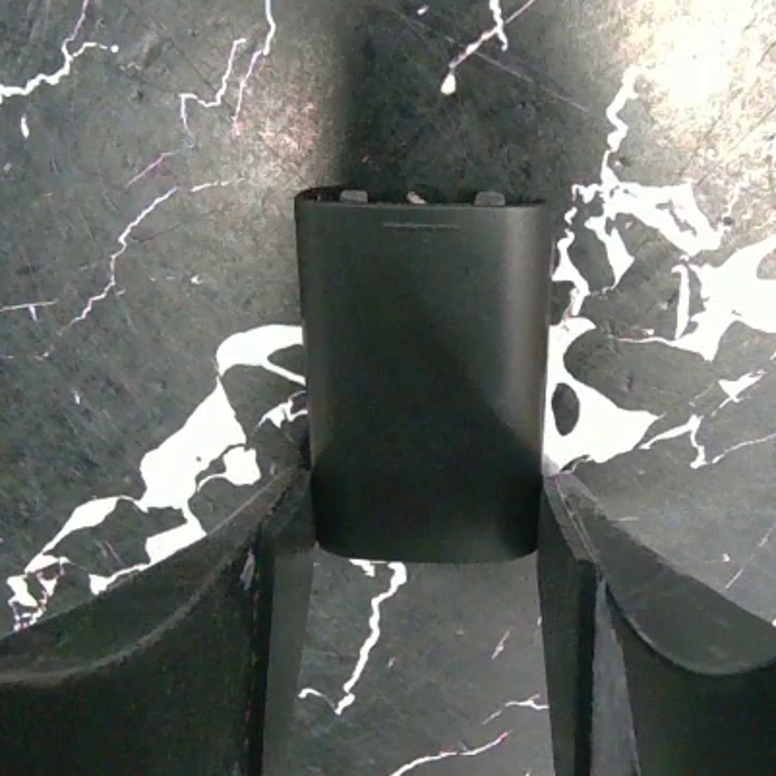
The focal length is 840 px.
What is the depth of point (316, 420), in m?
0.131
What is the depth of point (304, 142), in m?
0.125
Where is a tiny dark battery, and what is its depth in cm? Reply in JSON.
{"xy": [418, 273], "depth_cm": 11.8}
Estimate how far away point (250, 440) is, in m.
0.150
